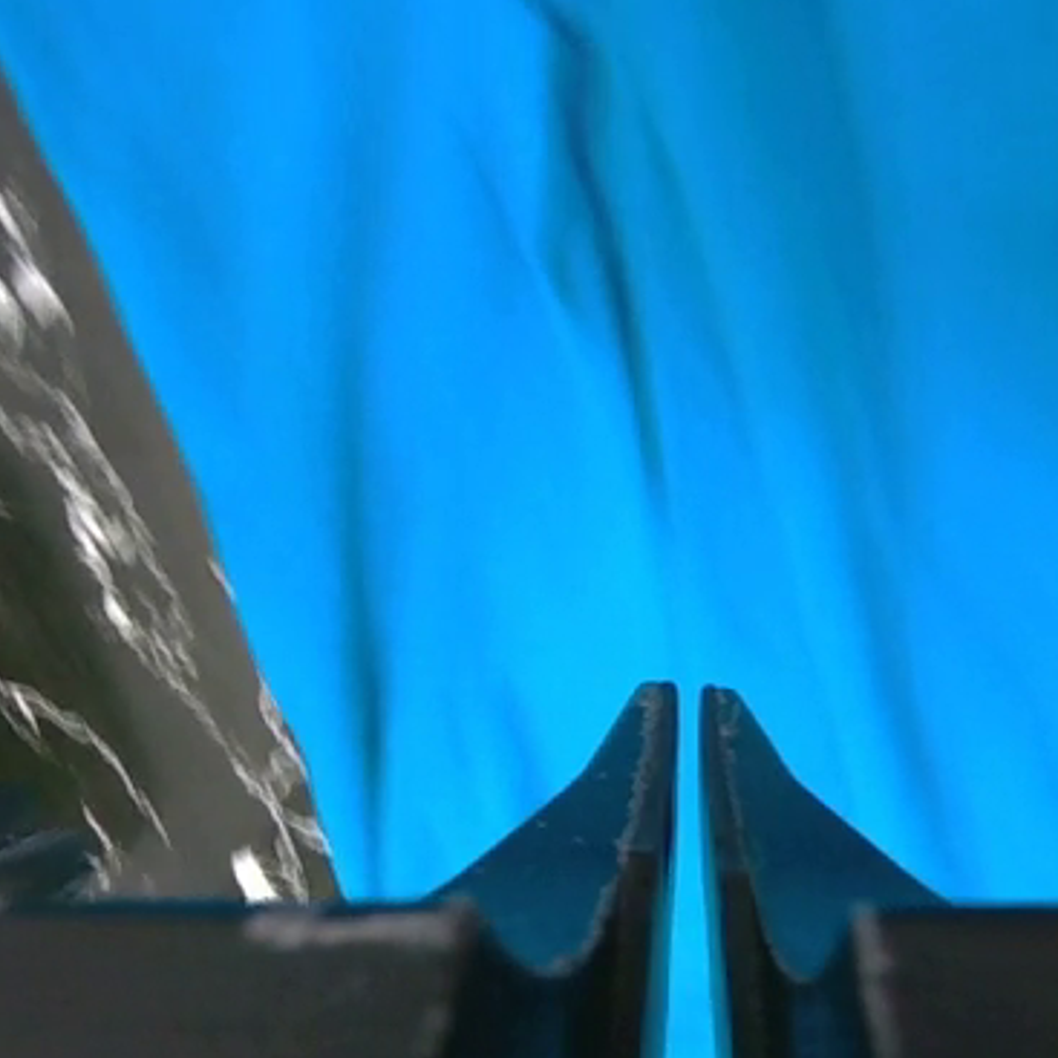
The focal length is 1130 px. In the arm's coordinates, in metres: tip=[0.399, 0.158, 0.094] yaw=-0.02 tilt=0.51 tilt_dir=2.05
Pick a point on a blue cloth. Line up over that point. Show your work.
Blue cloth: pixel (632, 260)
Spot straight below the gripper: (789, 511)
Gap right in the image ≈ -0.028 m
Gap up in the image ≈ 0.045 m
Image right, in the arm's axes = (cos(yaw), sin(yaw)) = (cos(-0.02), sin(-0.02)) = (1.000, -0.020)
Image up, in the arm's axes = (-sin(yaw), cos(yaw)) = (0.020, 1.000)
Move = gap right * image right + gap up * image up = -0.028 * (1.000, -0.020) + 0.045 * (0.020, 1.000) = (-0.027, 0.046) m
Target = tip + move = (0.399, 0.158) + (-0.027, 0.046) = (0.372, 0.204) m
Length of the move = sqrt((-0.027)^2 + 0.046^2) = 0.053 m
Lined up before moving (within 0.02 m)? 0.053 >= 0.02, so no
